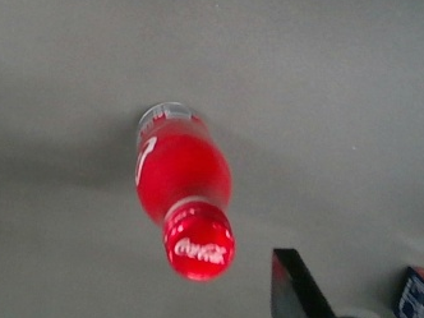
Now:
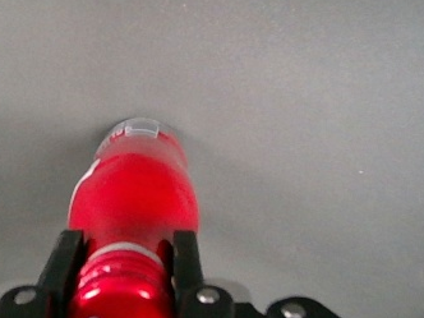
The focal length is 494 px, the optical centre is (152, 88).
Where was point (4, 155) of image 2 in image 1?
[61, 125]
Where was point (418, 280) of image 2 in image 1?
[393, 236]
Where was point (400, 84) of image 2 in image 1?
[390, 77]
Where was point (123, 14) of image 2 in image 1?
[165, 11]
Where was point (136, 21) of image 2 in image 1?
[175, 17]
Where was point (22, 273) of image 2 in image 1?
[72, 222]
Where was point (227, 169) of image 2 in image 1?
[245, 142]
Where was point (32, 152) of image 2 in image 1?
[85, 124]
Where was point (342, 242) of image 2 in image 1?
[335, 204]
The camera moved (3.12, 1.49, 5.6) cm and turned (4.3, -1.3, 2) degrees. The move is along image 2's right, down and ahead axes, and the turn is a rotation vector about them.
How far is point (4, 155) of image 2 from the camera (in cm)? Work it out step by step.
Match in image 1: (61, 125)
Lens distortion: small
Corrected for the turn = (61, 125) rotated by (-4.3, 1.3, -2) degrees = (74, 165)
Disparity in x = 74 - 4 = 70 px
Pixels from centre = 74 - 152 = -78 px
Depth = (focal length * move right - pixels from centre * move ahead) / disparity = (494 * 3.12 - (-78) * 5.6) / 70 = (1541.28 - (-436.8)) / 70 = 1978.08 / 70 = 28.3 cm
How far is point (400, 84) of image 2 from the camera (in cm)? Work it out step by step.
Match in image 1: (390, 77)
Lens distortion: small
Corrected for the turn = (390, 77) rotated by (-4.3, 1.3, -2) degrees = (404, 106)
Disparity in y = 106 - 84 = 22 px
Pixels from centre = 106 - 88 = 18 px
Depth = (focal length * move down - pixels from centre * move ahead) / disparity = (494 * 1.49 - 18 * 5.6) / 22 = (736.06 - 100.8) / 22 = 635.26 / 22 = 28.9 cm
